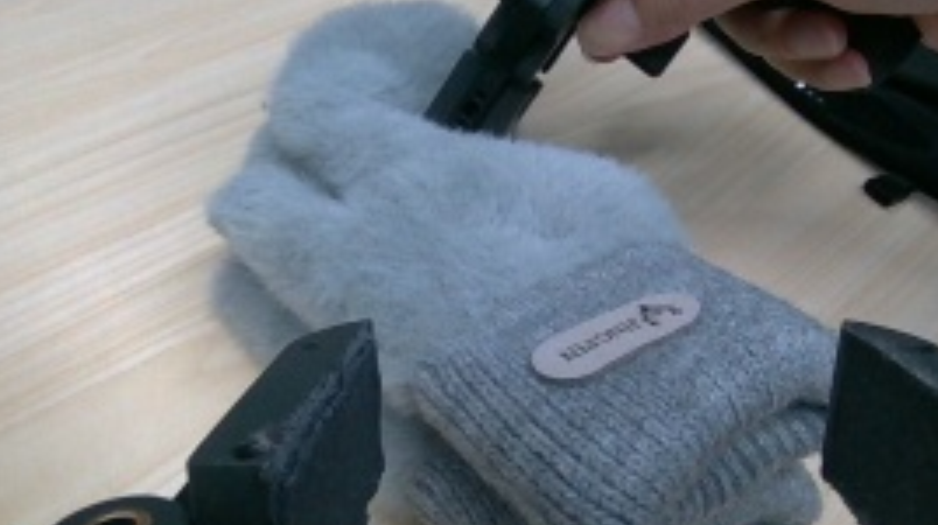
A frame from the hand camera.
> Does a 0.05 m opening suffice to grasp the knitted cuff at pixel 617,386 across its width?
No.
